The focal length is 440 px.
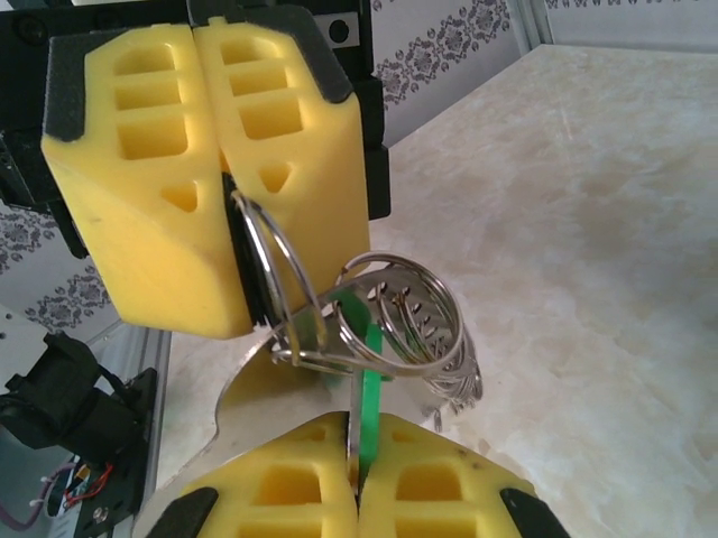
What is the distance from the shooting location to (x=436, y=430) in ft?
0.99

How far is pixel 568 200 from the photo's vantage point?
1.340 ft

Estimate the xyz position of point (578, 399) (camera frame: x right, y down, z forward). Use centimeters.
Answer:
(13.8, 7.9, 27.6)

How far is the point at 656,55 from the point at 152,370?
0.71m

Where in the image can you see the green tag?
(366,387)

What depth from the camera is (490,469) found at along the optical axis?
0.227 ft

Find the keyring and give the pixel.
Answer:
[267, 269]

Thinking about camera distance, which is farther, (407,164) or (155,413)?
(407,164)

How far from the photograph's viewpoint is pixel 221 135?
69 millimetres

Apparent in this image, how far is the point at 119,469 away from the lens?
17.45 inches

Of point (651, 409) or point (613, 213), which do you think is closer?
point (651, 409)

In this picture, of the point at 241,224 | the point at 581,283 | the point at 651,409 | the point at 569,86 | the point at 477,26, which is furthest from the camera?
the point at 477,26

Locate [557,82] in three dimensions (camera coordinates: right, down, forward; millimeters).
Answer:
(261, -253, 578)

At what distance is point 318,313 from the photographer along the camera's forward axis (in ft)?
0.22

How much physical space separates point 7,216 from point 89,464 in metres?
0.39

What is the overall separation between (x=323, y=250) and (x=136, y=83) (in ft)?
0.15

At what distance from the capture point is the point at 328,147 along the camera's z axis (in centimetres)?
6.9

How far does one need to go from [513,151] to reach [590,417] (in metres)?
0.34

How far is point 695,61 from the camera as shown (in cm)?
45.9
